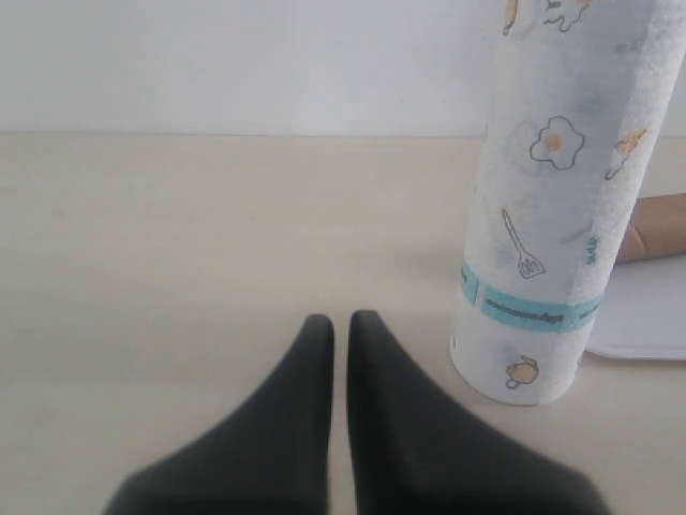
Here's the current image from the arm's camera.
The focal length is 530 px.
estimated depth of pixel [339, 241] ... 18.7 in.
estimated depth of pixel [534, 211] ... 10.4 in.
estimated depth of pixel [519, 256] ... 11.0 in.
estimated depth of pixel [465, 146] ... 26.1 in.
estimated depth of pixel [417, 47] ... 24.5 in.
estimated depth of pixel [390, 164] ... 24.2 in.
